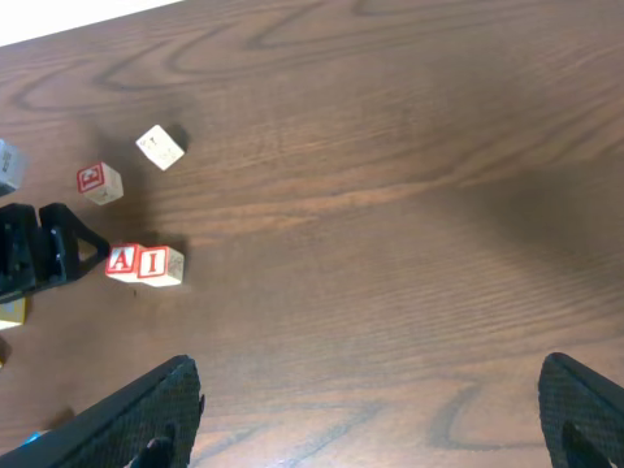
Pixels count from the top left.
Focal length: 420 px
- If the photo were rotated a quarter turn clockwise, would the cube at (161, 259) end up nearer the bottom or top?
(1) bottom (2) top
- 2
- Taking the top-left corner as the origin, which would have the minimum y pixel coordinate, the plain pale block at (161, 150) or the cube at (161, 259)?
(1) the cube (2) the plain pale block
- 2
- A horizontal line sweeps up the photo from the bottom edge. Which of the cube at (161, 259) or the plain pale block at (161, 150) does it touch first?
(1) the plain pale block (2) the cube
- 2
- If you kept only the pixel columns with index above width / 2, would the plain pale block at (161, 150) still be visible?
(1) no (2) yes
- 1
